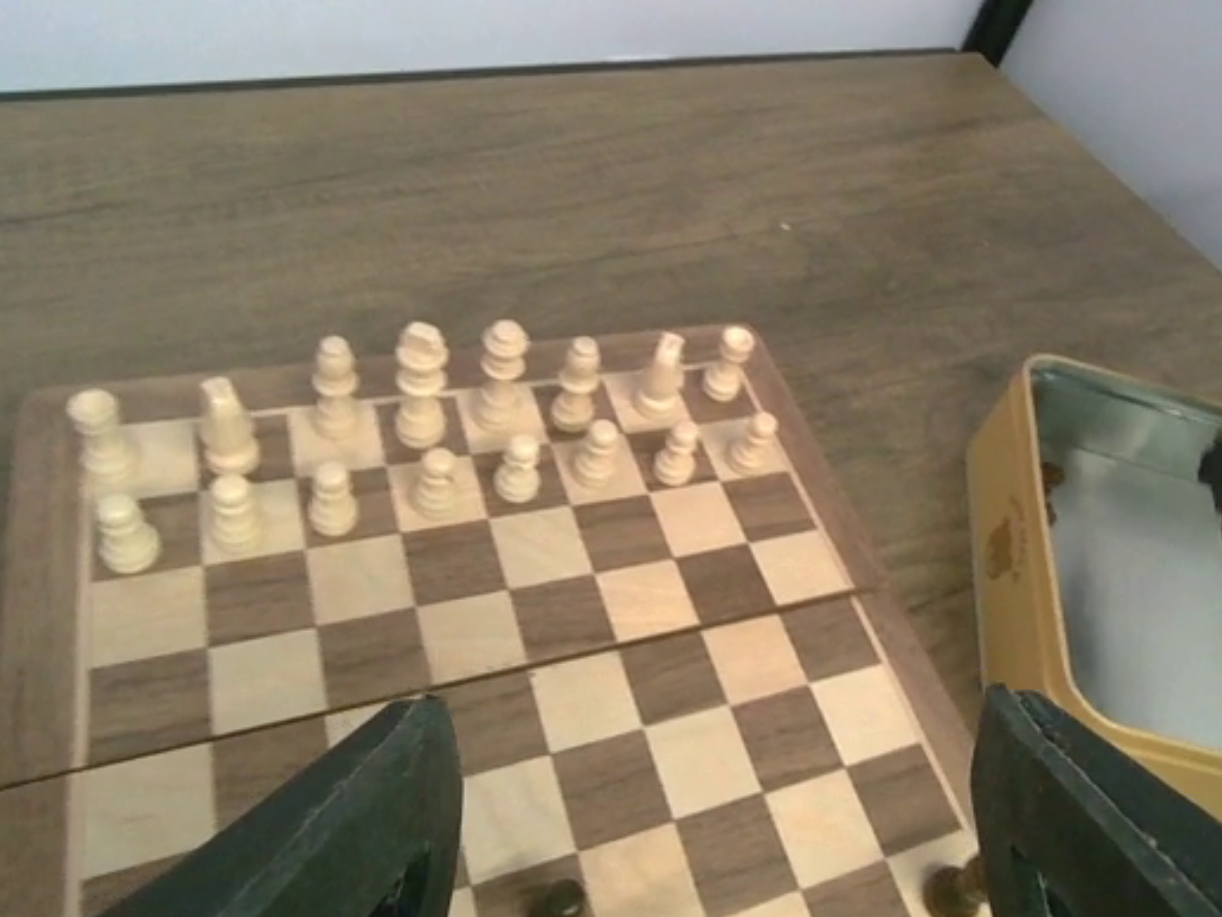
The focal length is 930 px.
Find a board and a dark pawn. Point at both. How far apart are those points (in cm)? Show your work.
Board: at (747, 790), depth ≈ 29.2 cm
Dark pawn: at (557, 915), depth ≈ 23.7 cm
Offset in the image plane ≈ 5.2 cm
Depth offset = 29.2 − 23.7 = 5.5 cm
Total distance = √(offset in the image plane² + depth offset²) = √(5.2² + 5.5²) = 7.6 cm
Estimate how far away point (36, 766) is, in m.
0.247
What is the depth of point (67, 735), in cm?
25.4
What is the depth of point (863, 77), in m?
0.687
